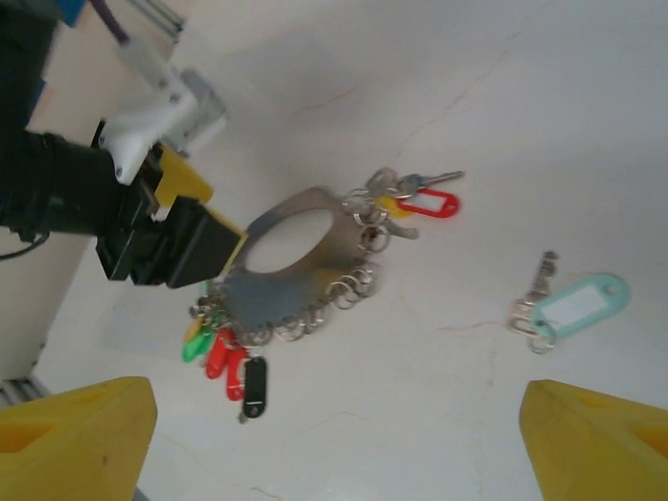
Question: When swapping the teal-tagged key at (601, 294) and the red tag at (430, 203), which object travels toward the right of the frame: the red tag at (430, 203) or the teal-tagged key at (601, 294)?
Answer: the red tag

Question: If this picture were rotated 180 degrees, would the teal-tagged key at (601, 294) end up to the left or right of the red tag at (430, 203)?
Answer: left

